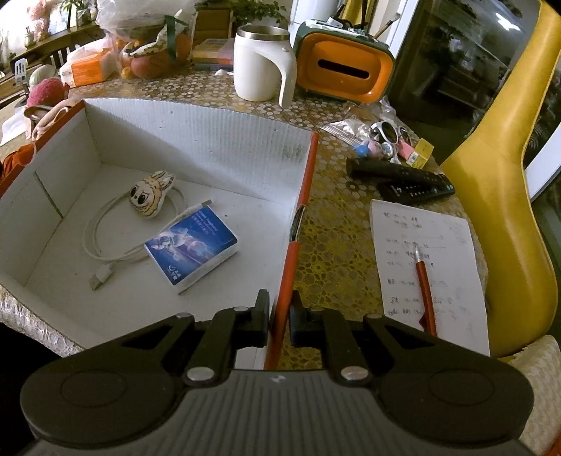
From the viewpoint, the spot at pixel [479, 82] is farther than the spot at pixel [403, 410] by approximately 67.7 inches.
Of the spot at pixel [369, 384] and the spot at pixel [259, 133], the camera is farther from the spot at pixel [259, 133].
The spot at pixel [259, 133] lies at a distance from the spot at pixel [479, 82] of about 117.6 inches.
